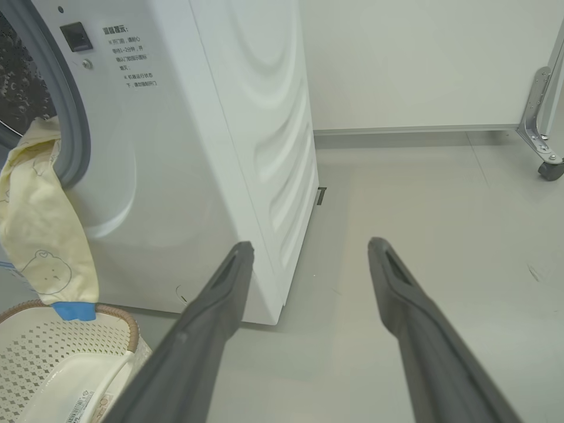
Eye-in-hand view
In this image, the depth of the spot at (195, 26) is roughly 0.25m.
The distance from the camera to the spot at (378, 174) is 0.82m.
The scene depth at the spot at (469, 19) is 0.65m.
Looking through the camera, the spot at (378, 74) is about 0.77m away.
In this image, the depth of the spot at (423, 144) is roughly 0.90m.
A straight line from the spot at (195, 26) to the spot at (469, 19) would be 0.74m long.
The camera is separated from the spot at (9, 216) by 0.39m.
